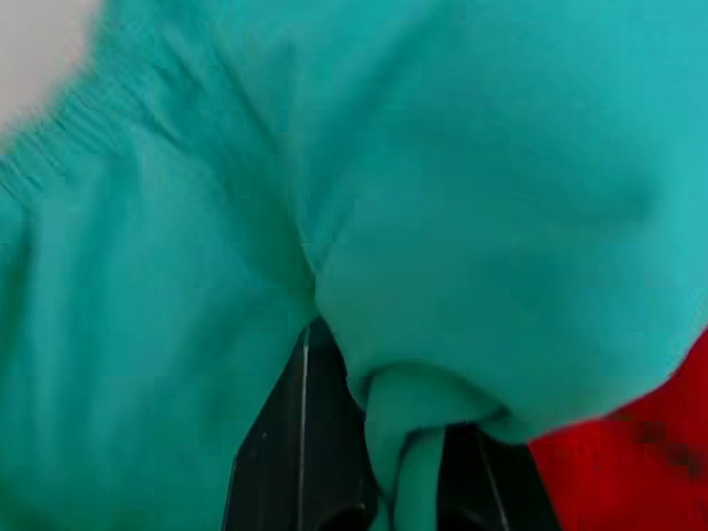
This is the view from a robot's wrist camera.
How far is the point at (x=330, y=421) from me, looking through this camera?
Roughly 6 centimetres
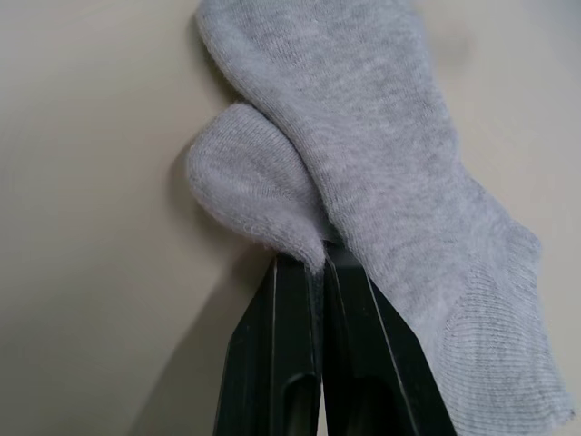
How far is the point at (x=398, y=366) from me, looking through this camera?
Roughly 6 centimetres
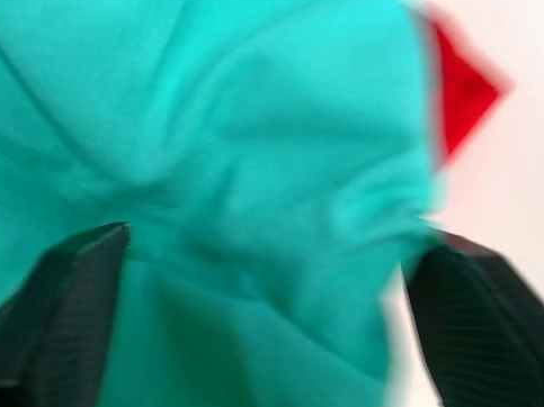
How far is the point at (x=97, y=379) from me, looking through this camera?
Roughly 8 centimetres
